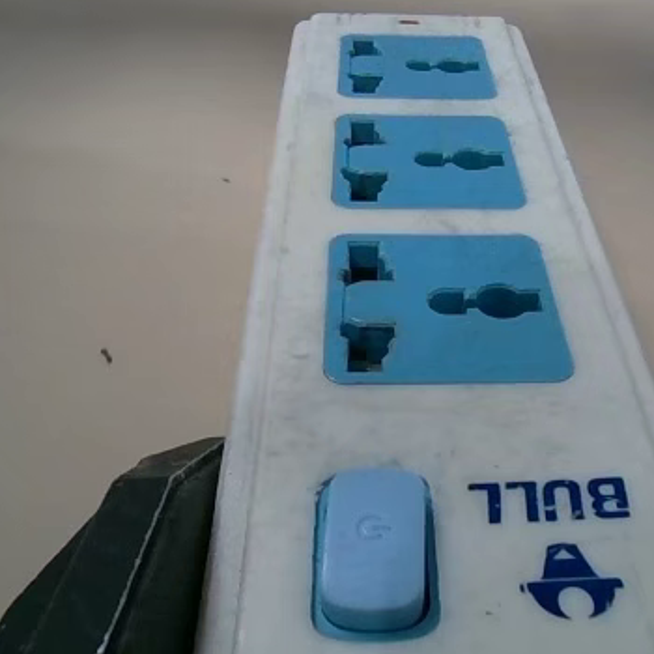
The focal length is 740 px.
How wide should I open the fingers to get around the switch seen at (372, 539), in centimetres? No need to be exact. 1 centimetre
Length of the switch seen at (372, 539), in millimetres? 16 millimetres
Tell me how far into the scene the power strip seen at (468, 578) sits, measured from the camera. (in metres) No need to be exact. 0.07 metres
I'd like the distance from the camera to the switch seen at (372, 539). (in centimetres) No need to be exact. 7 centimetres
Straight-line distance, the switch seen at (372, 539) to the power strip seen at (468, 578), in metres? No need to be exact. 0.01 metres
